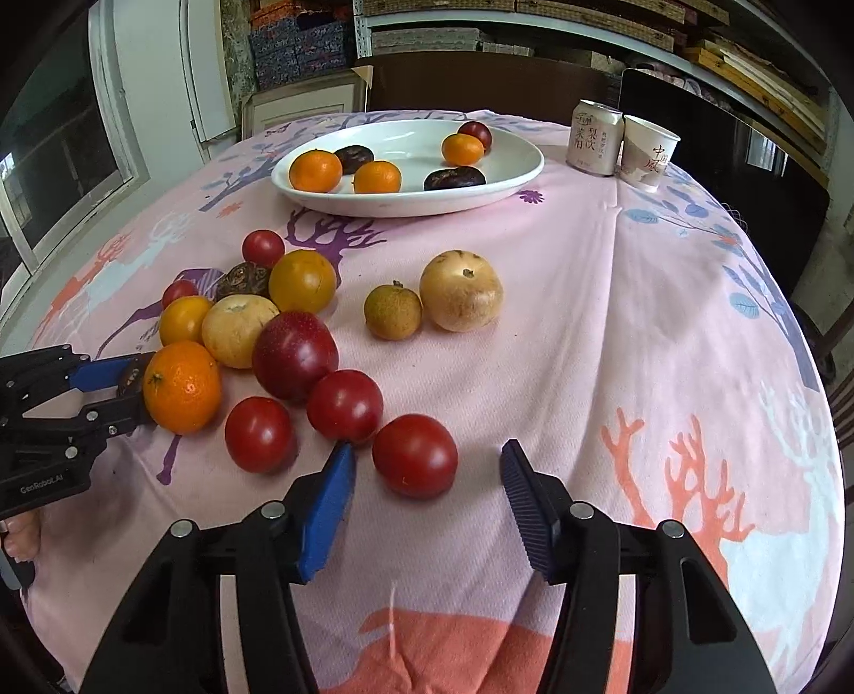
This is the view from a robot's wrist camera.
Query: Which object is physically narrower, the pale round fruit at pixel (x=460, y=290) or the red tomato at pixel (x=413, y=451)?
Result: the red tomato
Query: For the paper cup to reach the pale round fruit at pixel (x=460, y=290), which vertical direction in the image does it need to move?
Result: down
Query: Is the red tomato at pixel (x=413, y=451) on the right-hand or left-hand side of the paper cup in this picture?
Result: left
